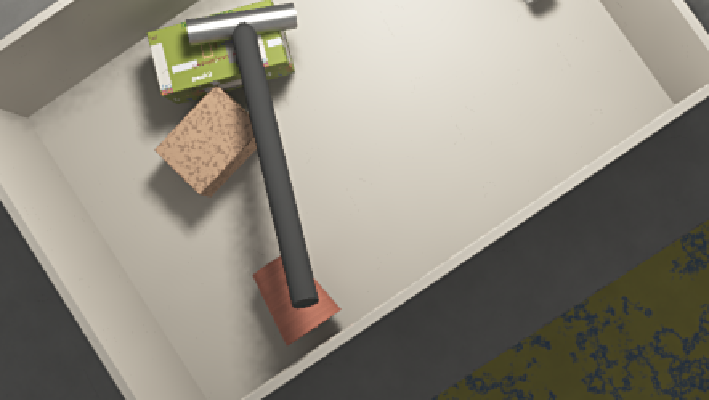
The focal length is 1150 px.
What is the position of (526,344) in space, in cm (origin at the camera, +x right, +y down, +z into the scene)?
(29.2, 24.4, 195.3)

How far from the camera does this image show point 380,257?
122.0 cm

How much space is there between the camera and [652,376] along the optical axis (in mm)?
1935

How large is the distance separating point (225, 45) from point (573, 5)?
37.3 cm

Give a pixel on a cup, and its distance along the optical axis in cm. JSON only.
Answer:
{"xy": [281, 306], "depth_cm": 116.5}

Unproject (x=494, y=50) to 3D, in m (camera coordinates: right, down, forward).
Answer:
(0.150, -0.160, 1.221)

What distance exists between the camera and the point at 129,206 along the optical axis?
1243 millimetres

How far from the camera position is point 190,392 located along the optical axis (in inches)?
46.60

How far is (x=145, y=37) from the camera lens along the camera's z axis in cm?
125.0

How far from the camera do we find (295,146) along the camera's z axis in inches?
48.52

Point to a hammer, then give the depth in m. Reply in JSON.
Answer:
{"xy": [265, 130], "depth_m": 1.092}

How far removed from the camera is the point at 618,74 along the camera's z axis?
1.21 metres

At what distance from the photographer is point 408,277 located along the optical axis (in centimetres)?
121.7
